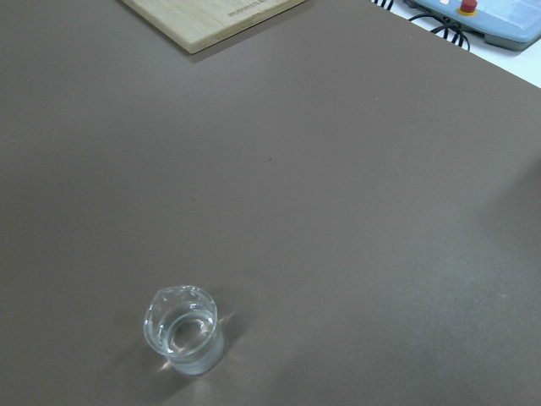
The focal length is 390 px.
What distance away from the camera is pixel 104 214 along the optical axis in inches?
15.40

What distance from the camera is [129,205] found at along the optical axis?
1.304 feet

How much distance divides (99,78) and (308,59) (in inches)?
11.14

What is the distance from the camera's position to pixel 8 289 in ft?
1.132

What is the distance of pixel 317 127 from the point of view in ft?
1.517

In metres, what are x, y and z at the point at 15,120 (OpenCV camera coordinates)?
(-0.311, -0.099, 0.474)

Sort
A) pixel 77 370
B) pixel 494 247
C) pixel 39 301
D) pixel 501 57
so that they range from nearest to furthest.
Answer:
pixel 77 370 → pixel 39 301 → pixel 494 247 → pixel 501 57

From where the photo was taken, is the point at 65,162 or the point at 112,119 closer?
the point at 65,162

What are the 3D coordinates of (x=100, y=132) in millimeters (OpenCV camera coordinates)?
(-202, -82, 461)

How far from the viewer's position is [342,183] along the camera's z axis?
41.3 centimetres

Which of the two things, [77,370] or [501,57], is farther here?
[501,57]

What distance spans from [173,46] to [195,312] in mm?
413

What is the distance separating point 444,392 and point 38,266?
1.178ft

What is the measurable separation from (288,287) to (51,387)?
20.0cm

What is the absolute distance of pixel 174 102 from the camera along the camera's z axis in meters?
0.490

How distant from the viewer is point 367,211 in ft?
1.284

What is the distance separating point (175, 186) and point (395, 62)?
1.134 feet

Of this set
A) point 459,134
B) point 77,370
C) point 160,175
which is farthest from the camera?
point 459,134

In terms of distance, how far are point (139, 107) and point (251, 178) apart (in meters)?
0.183

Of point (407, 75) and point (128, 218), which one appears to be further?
point (407, 75)

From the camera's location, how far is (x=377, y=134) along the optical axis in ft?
1.492

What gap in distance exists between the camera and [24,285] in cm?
34.7

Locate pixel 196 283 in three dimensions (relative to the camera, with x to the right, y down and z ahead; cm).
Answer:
(-6.7, 7.3, 34.7)
